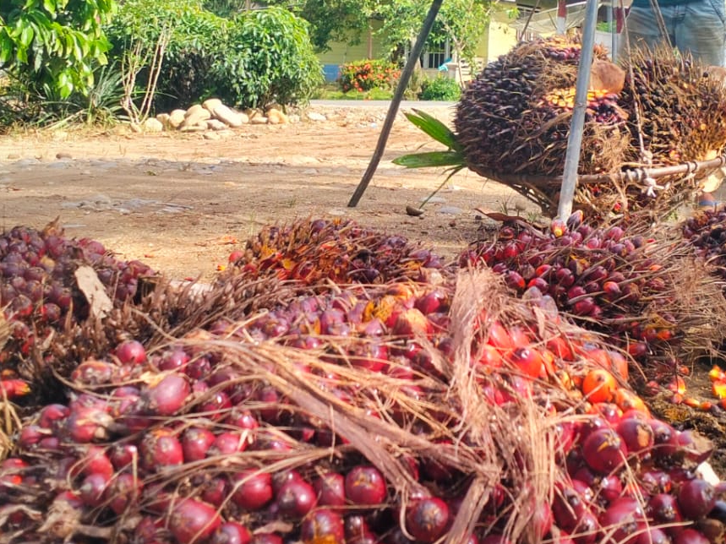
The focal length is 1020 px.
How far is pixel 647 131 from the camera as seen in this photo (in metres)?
3.81

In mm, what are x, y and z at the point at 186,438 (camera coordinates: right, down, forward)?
(-214, 204, 1302)

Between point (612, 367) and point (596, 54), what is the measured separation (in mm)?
2585

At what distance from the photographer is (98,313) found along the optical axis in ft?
6.26

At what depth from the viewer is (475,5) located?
933 inches

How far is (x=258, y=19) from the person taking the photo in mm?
15159

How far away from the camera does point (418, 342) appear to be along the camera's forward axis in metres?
1.48

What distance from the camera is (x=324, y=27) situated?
2514 centimetres

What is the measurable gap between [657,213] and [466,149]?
805 mm

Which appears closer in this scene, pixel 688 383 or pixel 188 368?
pixel 188 368

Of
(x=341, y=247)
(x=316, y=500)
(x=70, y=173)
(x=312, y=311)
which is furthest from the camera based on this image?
(x=70, y=173)

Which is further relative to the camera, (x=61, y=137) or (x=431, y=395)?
(x=61, y=137)

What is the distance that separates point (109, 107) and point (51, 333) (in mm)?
11836

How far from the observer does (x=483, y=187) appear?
737cm

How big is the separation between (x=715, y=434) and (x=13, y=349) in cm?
163

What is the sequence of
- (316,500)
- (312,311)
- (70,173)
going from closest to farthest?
1. (316,500)
2. (312,311)
3. (70,173)

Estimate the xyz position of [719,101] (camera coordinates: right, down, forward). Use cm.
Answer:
(142, -68, 393)

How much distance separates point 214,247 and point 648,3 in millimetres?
2467

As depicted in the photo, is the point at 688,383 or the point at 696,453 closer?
the point at 696,453

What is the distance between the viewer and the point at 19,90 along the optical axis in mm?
12337

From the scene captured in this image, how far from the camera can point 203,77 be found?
1465 cm

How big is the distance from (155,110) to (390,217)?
9.47m

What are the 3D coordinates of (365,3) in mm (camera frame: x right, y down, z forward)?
(56, -6311, 23840)
